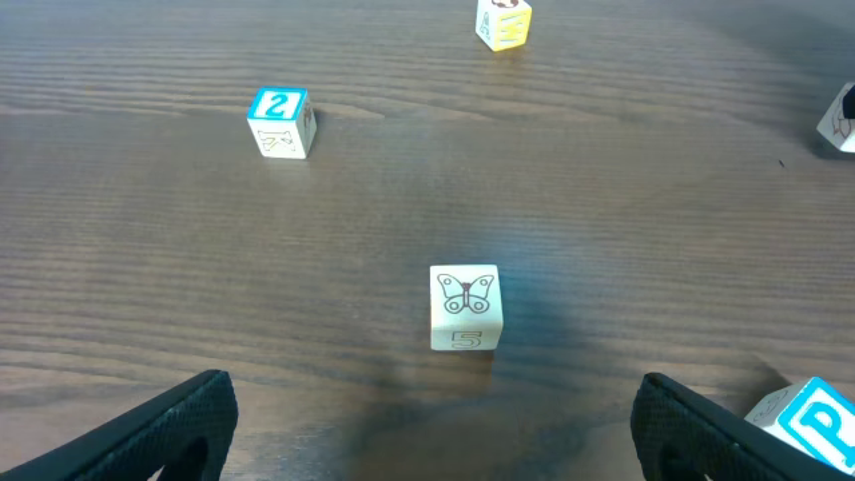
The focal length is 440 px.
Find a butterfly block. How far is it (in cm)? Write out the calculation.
Position in the image: (464, 285)
Endpoints: (466, 266), (466, 349)
Span in the image = 349 - 266 = 83 px
Real span ~ 3.7 cm
Depth = focal length * real span / span in the image = 440 * 3.7 / 83 = 19.6 cm
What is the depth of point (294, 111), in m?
0.251
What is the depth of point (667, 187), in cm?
26.0
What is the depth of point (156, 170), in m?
0.269
